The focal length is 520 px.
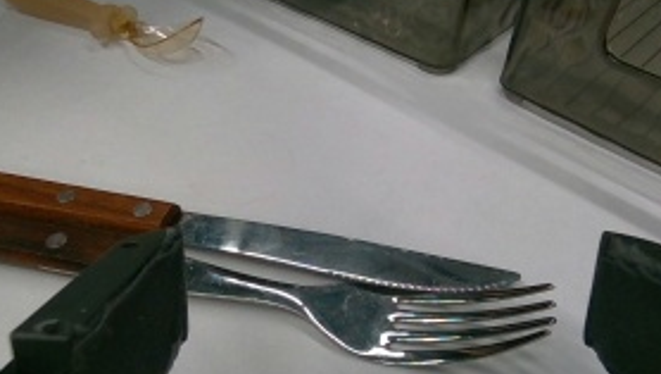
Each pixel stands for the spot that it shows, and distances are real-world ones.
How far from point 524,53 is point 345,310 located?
0.413 feet

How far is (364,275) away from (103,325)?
0.093 m

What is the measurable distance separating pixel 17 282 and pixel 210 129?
0.086 metres

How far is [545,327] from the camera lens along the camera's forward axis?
0.461 ft

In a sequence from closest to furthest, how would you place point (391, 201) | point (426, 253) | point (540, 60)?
point (426, 253) < point (391, 201) < point (540, 60)

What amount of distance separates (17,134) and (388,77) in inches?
6.02

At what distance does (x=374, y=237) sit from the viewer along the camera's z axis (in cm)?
16.5

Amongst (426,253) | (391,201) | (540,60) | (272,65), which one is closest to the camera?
(426,253)

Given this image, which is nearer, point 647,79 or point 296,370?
point 296,370

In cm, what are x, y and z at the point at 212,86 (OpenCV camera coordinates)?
(-5.1, -4.3, 22.6)

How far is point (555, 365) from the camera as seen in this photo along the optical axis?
0.132 meters

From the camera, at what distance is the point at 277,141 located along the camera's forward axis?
199 mm

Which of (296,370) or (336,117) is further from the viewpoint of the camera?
(336,117)

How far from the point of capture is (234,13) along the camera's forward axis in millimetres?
273

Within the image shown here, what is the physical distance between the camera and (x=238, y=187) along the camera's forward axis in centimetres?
18.2

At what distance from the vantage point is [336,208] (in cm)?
17.4

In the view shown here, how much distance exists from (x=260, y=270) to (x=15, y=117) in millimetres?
133

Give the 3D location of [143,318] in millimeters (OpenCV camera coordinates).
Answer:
(-28, 20, 77)

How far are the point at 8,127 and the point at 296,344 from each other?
0.505 feet

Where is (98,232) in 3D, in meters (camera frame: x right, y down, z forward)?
(-0.070, 0.014, 0.157)

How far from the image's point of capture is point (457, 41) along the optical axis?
0.222 metres

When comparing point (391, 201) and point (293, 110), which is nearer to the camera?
point (391, 201)

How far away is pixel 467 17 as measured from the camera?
21.7cm
